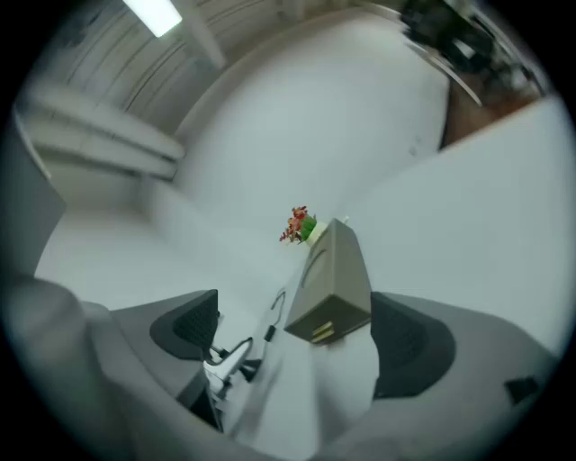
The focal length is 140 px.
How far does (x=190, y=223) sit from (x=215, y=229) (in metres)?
0.241

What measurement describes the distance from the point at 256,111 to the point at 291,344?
1.677 metres

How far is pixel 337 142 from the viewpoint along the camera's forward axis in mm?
990

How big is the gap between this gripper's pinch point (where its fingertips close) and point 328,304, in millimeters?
65

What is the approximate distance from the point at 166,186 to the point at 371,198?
5.550 feet

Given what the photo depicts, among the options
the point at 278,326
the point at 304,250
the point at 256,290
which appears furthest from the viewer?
the point at 304,250

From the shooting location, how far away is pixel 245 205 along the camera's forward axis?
1.133 meters

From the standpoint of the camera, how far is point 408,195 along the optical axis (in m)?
0.200

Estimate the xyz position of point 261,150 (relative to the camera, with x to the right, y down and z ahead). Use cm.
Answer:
(-24.6, -68.1, 109.8)

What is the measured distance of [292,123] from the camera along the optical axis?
1.045m

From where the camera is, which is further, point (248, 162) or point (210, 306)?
point (248, 162)

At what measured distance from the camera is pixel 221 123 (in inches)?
44.32

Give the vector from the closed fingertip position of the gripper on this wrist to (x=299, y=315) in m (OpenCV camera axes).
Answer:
(0.021, 0.067, 0.059)

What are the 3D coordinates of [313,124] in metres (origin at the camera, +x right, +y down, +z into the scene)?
(0.214, -0.901, 1.014)

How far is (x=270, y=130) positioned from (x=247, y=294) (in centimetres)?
140.5

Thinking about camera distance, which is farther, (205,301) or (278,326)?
(278,326)

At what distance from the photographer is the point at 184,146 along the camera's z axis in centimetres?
119.4

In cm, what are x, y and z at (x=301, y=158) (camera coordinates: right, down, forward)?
(10.6, -57.1, 105.5)

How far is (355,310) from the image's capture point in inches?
4.97

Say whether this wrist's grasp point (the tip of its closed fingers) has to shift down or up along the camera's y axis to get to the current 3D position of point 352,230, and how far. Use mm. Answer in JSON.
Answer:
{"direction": "up", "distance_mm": 47}

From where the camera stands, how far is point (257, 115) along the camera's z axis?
42.56 inches

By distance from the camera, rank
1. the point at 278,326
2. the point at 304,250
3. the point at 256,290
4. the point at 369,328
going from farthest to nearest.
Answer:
the point at 304,250 → the point at 256,290 → the point at 278,326 → the point at 369,328

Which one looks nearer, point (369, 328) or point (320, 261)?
point (369, 328)

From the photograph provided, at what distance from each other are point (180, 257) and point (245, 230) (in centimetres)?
61.0

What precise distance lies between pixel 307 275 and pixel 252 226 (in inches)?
37.33

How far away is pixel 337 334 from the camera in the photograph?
6.03 inches

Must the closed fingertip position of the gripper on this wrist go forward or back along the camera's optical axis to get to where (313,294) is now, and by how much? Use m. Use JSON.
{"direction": "forward", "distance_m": 0.062}
